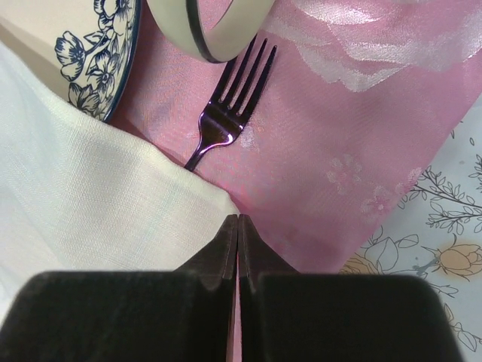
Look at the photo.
1. Measure the sideways offset of the mug @ (176, 16) from the jaws. Measure in inches. Leave out the unit. Count right as positive.
-0.6
2. how far is the cream-white cloth napkin @ (93, 199) in front of gripper along the direction its pointing
Measure in inches. Leave out the unit.
0.6
3. gap between jaw tips and the fork (inches)? Leave out the unit.
2.0
4. In which direction and by how much should the end effector translate sideways to align with the cream-white cloth napkin @ (93, 199) (inches)? Leave out the unit. Positive means right.
-3.2
5. Along the viewing direction, how far away is the mug @ (176, 16) (inches)? Leave out the unit.
2.9
